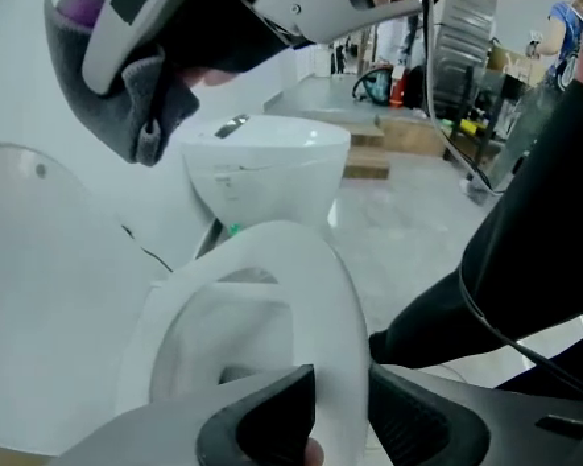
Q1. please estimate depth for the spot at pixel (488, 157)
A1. 40.9 in

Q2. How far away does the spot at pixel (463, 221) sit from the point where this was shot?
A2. 34.0 in

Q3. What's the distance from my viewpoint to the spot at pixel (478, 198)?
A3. 37.3 in

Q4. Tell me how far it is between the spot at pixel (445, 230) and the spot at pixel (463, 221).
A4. 7.1 in

